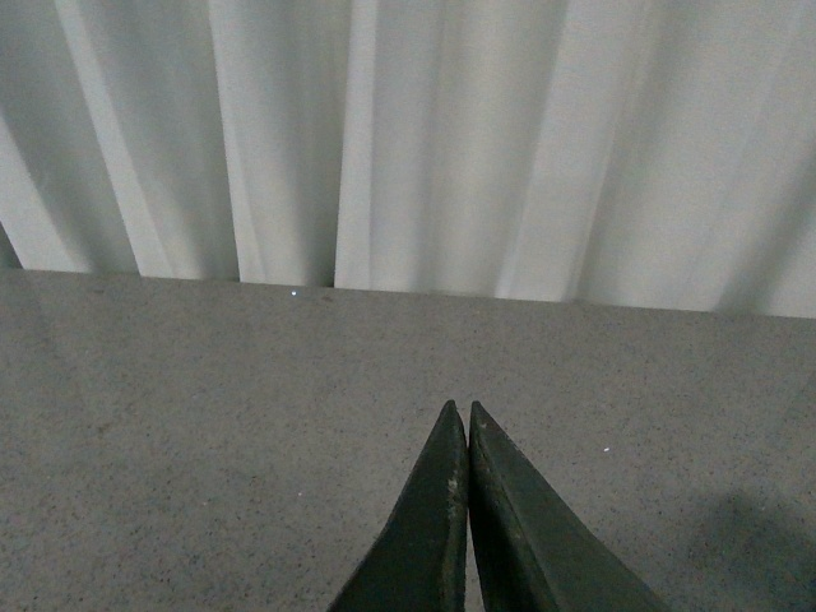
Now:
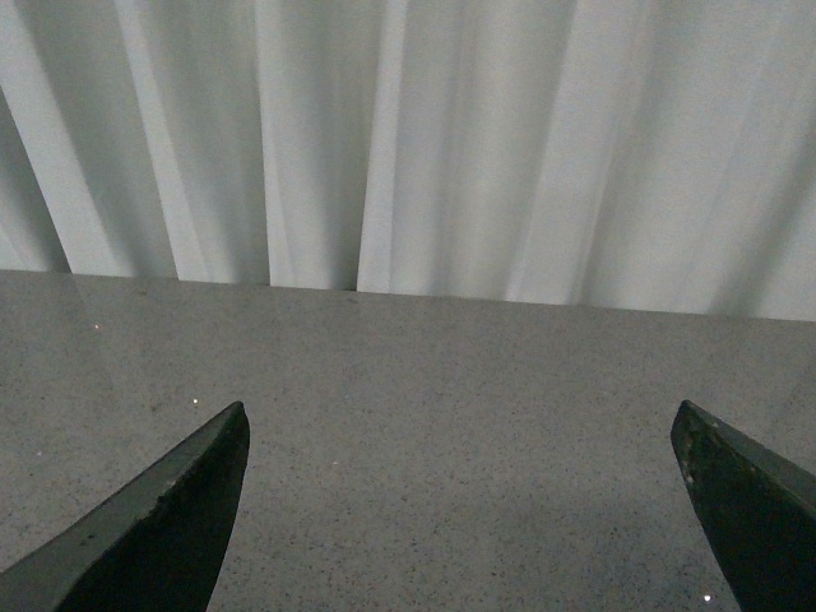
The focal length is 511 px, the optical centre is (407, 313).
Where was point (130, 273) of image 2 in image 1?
[86, 268]
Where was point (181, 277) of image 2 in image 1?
[143, 272]
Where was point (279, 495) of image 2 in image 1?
[236, 535]
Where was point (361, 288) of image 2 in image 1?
[339, 284]
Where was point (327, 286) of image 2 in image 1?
[302, 281]
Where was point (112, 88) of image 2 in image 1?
[50, 63]
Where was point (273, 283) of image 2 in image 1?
[243, 279]
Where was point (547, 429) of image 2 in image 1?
[539, 450]
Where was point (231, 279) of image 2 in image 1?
[197, 275]
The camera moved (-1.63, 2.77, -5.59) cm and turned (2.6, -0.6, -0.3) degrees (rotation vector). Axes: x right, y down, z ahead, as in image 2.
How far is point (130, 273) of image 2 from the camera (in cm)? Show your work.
Match in image 1: (86, 268)
Lens distortion: small
Corrected for the turn = (86, 268) rotated by (-2.6, 0.6, 0.3) degrees = (95, 290)
Shift in x = 95 − 130 = -35 px
Pixels from centre = 95 − 407 = -312 px
Depth = (focal length × move right − pixels from centre × move ahead) / shift = (511 × (-1.63) − (-312) × (-5.59)) / (-35) = (-832.93 − 1744.08) / (-35) = -2577.01 / (-35) = 73.6 cm
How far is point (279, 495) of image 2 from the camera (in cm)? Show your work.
Match in image 1: (236, 535)
Lens distortion: small
Corrected for the turn = (236, 535) rotated by (-2.6, 0.6, 0.3) degrees = (237, 561)
Shift in y = 561 − 495 = 66 px
Pixels from centre = 561 − 313 = 248 px
Depth = (focal length × move down − pixels from centre × move ahead) / shift = (511 × 2.77 − 248 × (-5.59)) / 66 = (1415.47 − (-1386.32)) / 66 = 2801.79 / 66 = 42.5 cm
